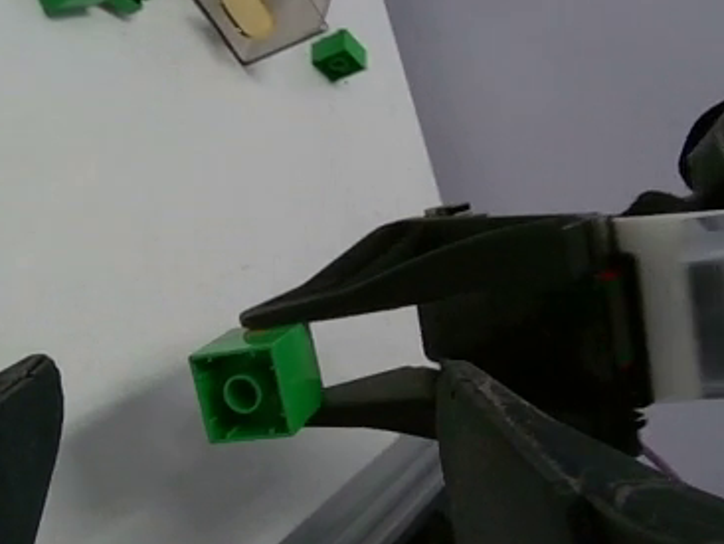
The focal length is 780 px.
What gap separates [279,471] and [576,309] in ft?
0.84

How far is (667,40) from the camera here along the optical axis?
2.384 ft

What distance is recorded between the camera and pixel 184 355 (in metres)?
0.41

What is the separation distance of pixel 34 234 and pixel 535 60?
569 millimetres

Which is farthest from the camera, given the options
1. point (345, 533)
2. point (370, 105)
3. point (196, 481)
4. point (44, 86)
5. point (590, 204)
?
point (590, 204)

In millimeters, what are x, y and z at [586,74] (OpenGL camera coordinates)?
(208, 185, -756)

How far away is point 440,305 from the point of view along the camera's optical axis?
314 mm

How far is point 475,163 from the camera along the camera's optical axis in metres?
0.81

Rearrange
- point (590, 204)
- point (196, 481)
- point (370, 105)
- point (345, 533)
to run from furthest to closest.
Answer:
point (590, 204) > point (370, 105) > point (345, 533) > point (196, 481)

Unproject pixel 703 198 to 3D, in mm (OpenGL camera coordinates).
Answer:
(118, 25, -286)

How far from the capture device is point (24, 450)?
0.401ft

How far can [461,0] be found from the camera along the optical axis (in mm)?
791

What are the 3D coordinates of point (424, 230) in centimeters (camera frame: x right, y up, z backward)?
(2.3, 1.5, -29.6)

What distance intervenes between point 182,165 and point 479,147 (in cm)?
43.3

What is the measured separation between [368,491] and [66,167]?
30.9 centimetres

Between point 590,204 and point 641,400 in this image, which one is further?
point 590,204

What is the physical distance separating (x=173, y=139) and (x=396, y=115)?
0.33 meters

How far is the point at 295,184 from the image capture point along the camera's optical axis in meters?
0.54

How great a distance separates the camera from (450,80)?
80.6 centimetres

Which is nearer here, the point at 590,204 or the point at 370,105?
the point at 370,105

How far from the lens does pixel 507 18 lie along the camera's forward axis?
2.546 ft

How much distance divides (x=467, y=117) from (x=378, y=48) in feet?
0.43

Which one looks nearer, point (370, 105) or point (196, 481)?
point (196, 481)
